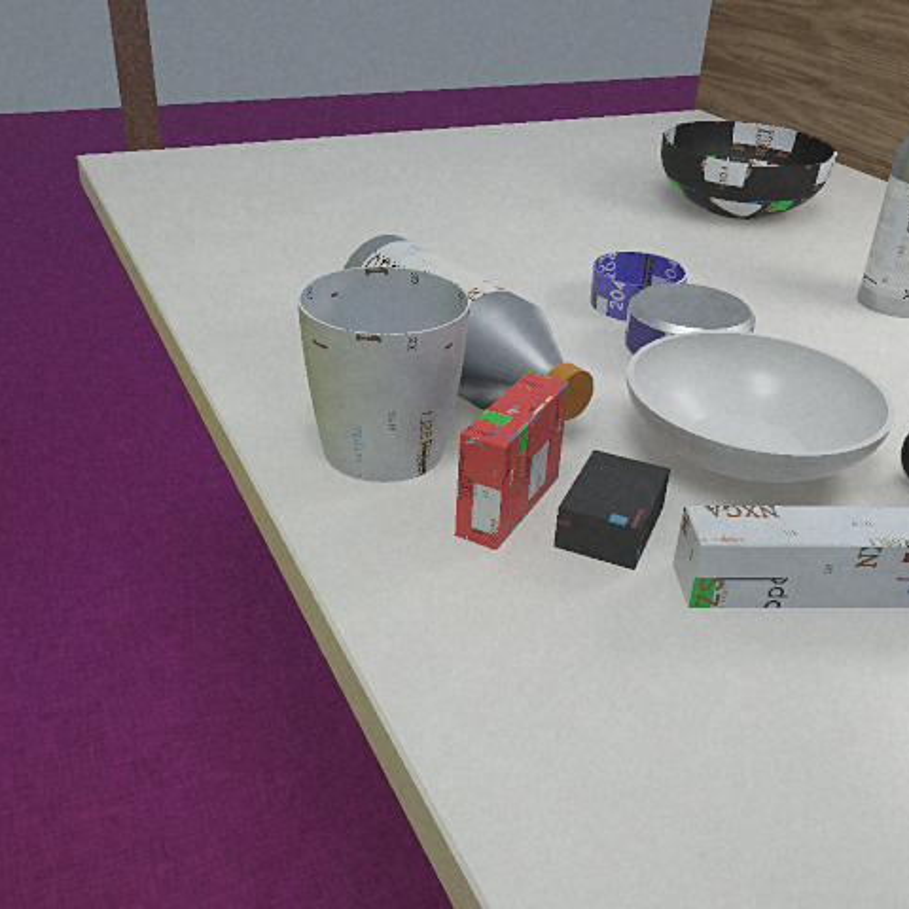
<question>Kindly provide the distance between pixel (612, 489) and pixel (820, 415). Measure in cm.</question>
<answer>17.5 centimetres</answer>
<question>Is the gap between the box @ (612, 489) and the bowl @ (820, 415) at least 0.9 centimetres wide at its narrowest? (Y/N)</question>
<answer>Y</answer>
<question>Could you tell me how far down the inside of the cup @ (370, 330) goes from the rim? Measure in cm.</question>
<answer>8.8 centimetres</answer>
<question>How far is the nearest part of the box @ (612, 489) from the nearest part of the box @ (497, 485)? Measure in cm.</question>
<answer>1.8 centimetres</answer>
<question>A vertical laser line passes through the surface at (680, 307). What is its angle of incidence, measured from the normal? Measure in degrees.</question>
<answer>0 deg</answer>
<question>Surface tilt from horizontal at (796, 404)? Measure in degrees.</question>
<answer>36 deg</answer>
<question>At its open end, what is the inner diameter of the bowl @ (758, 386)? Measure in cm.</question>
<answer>14.0 centimetres</answer>
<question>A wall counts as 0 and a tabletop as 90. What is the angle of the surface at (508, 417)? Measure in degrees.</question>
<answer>90 deg</answer>
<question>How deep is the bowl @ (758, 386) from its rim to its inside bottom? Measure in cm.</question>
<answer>3.9 centimetres</answer>
